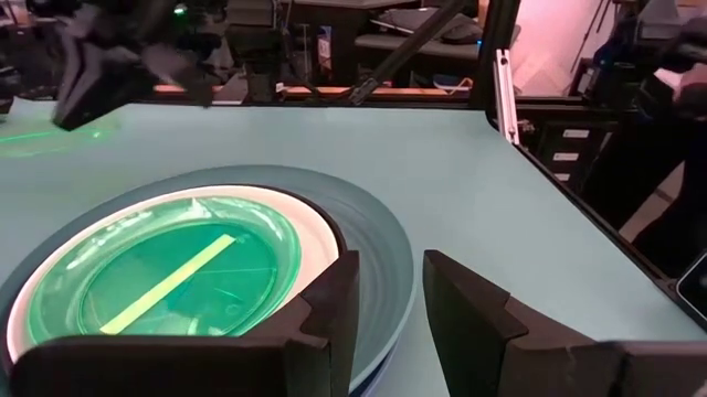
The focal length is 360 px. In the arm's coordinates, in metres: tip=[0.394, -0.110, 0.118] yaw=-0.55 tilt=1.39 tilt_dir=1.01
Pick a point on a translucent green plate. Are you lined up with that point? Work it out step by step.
Translucent green plate: at (177, 275)
Where the gripper would land, going straight down: below the picture
Error right in the picture ≈ -0.125 m
Error up in the picture ≈ 0.095 m
Picture right, in the arm's axes = (cos(yaw), sin(yaw)) = (cos(-0.55), sin(-0.55)) = (0.853, -0.523)
Picture up, in the arm's axes = (-sin(yaw), cos(yaw)) = (0.523, 0.853)
Move = error right · picture right + error up · picture up = -0.125 · (0.853, -0.523) + 0.095 · (0.523, 0.853) = (-0.057, 0.146) m
Goal = tip + move = (0.394, -0.110) + (-0.057, 0.146) = (0.337, 0.036) m
Distance to move = √((-0.057)² + 0.146²) = 0.157 m
Lined up (within 0.02 m)? 0.157 ≥ 0.02, so no
